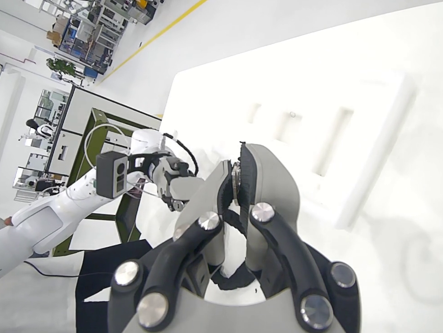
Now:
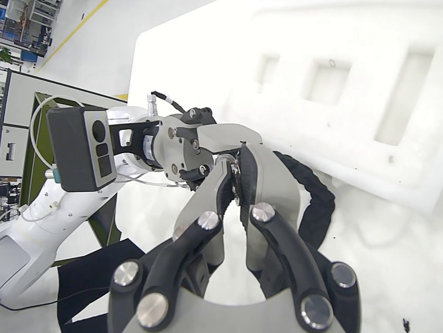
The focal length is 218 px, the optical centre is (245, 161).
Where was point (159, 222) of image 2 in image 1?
[168, 223]
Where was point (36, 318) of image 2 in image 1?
[58, 286]
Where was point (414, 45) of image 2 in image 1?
[345, 106]
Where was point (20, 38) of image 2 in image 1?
[85, 56]
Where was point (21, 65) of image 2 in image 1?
[82, 79]
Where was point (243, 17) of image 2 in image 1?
[247, 71]
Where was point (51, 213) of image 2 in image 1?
[88, 198]
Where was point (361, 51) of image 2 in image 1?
[311, 108]
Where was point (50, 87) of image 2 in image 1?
[105, 103]
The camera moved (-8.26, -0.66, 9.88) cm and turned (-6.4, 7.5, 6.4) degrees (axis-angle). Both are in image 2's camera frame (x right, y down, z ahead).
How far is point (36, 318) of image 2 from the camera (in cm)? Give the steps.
Same point in image 1: (58, 286)
Lens distortion: too large to triangulate
Depth by eye ~ 49.5 cm
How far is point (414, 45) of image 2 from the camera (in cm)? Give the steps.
Same point in image 1: (345, 106)
Lens distortion: too large to triangulate
Depth by eye ~ 20.1 cm
